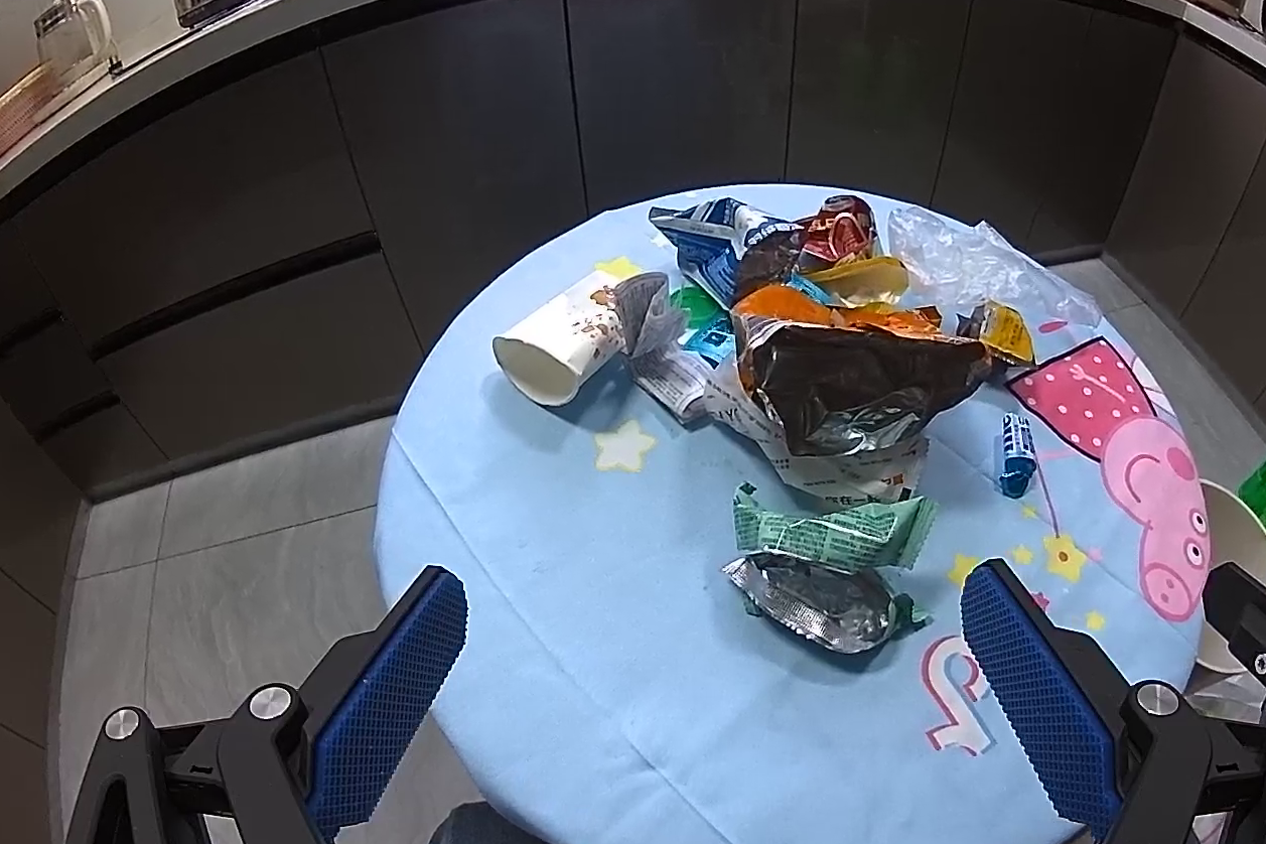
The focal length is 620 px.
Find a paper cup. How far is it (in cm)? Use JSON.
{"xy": [553, 352], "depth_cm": 34.4}
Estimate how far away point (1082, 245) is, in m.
1.438
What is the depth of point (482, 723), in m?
0.253
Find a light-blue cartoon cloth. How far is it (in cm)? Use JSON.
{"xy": [748, 775], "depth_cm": 24.3}
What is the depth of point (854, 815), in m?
0.228
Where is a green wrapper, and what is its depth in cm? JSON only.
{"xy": [855, 538], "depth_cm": 26.3}
